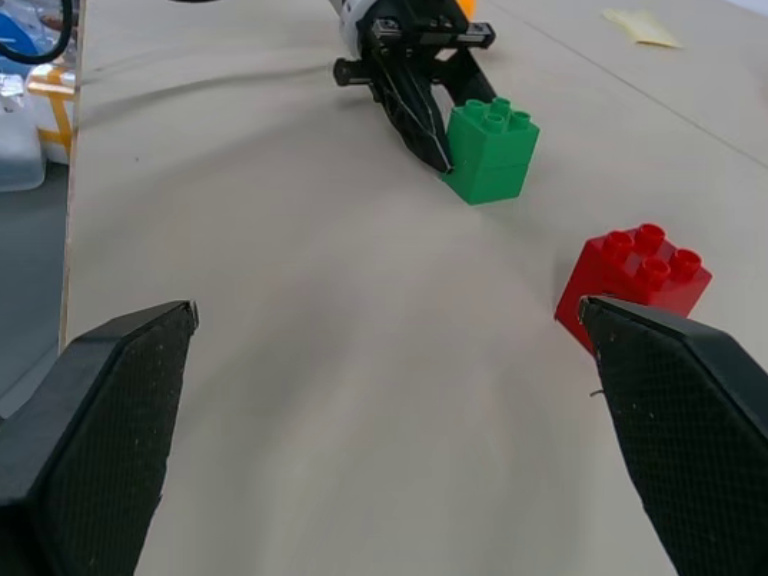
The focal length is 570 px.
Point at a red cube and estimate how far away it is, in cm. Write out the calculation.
Position in the image: (635, 266)
Endpoints: (558, 307), (698, 256)
Size in the image = √((698 − 558)² + (307 − 256)²) = 149 px
Real size ≈ 5.1 cm
Depth = focal length × real size ÷ size in the image = 570 × 5.1 ÷ 149 = 19.5 cm
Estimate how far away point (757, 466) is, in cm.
6.1
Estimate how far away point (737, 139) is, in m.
0.375
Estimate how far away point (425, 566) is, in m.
0.143
